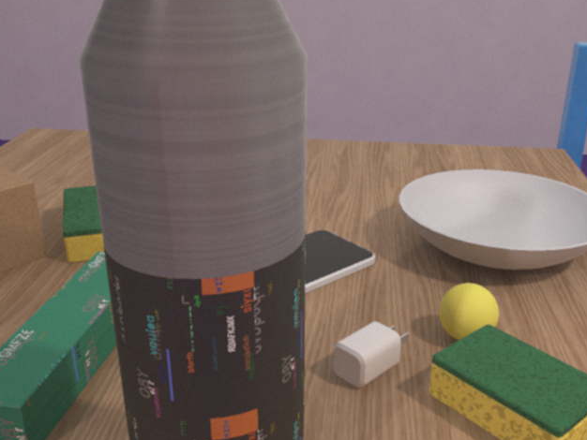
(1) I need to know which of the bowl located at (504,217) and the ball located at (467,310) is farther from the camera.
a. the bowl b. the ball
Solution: a
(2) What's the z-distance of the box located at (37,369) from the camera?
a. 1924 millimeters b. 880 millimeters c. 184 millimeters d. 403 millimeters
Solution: d
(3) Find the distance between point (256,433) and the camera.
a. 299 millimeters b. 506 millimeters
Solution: a
